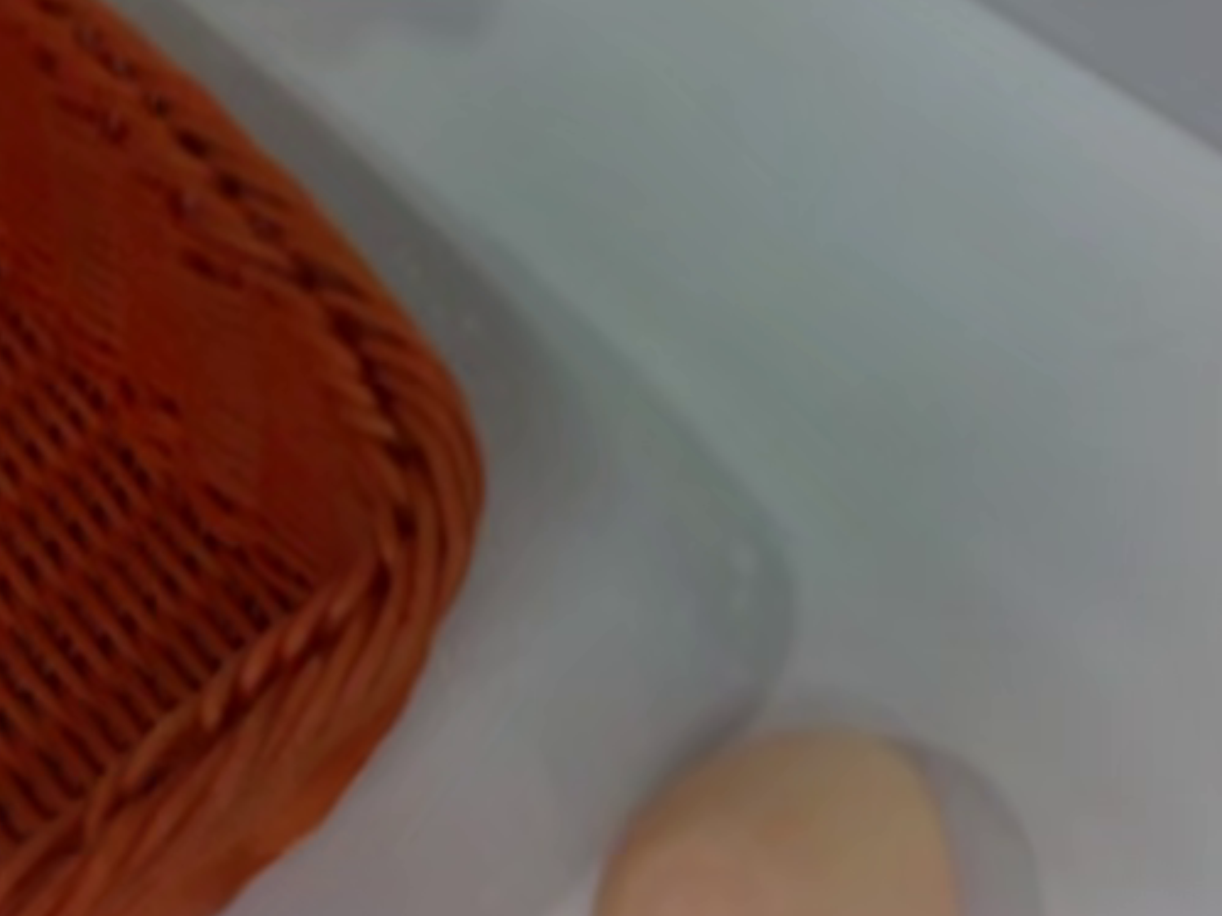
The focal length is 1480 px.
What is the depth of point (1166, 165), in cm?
31.1
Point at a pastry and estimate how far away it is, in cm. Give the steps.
Location: (787, 853)
Opposite edges: (628, 831), (944, 831)
Size in pixels = 944 - 628 = 316 px
Actual size ≈ 5.4 cm
Depth = focal length × actual size / size in pixels = 1480 × 5.4 / 316 = 25.3 cm
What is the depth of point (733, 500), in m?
0.289
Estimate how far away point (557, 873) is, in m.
0.260
